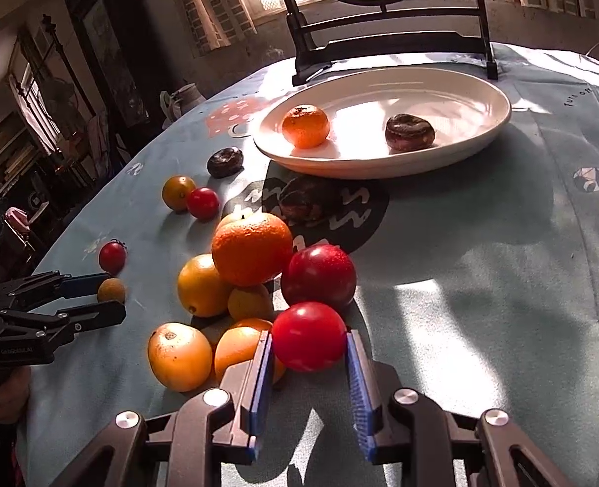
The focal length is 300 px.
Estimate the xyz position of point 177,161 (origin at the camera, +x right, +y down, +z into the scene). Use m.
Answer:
(-0.179, -0.121, 0.410)

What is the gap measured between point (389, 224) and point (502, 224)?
0.076 metres

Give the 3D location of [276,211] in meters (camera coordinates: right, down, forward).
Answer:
(-0.019, -0.026, 0.249)

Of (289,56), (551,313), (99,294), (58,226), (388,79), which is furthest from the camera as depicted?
(58,226)

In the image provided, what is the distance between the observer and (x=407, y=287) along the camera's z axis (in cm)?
15.5

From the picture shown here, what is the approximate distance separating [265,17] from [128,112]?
3.435ft

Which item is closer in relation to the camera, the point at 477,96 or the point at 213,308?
the point at 213,308

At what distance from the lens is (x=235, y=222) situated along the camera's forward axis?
0.524 ft

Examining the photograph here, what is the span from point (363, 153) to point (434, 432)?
23.2 centimetres

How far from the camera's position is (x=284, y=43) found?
1101 mm

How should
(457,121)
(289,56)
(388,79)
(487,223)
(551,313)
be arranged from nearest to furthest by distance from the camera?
(551,313)
(487,223)
(457,121)
(388,79)
(289,56)

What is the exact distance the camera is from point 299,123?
264 millimetres

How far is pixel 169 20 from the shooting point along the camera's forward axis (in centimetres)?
117.7

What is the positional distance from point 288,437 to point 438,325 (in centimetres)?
9.0

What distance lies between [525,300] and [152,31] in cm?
189.4

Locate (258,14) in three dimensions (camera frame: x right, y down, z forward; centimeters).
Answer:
(-18.9, -99.5, 103.2)

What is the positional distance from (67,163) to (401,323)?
11.030 ft

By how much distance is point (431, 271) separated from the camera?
156 millimetres

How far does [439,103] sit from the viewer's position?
0.954ft

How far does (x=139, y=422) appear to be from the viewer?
6.3 cm

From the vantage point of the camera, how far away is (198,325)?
0.185 m

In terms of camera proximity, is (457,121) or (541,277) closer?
(541,277)

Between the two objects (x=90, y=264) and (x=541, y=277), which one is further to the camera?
(x=90, y=264)
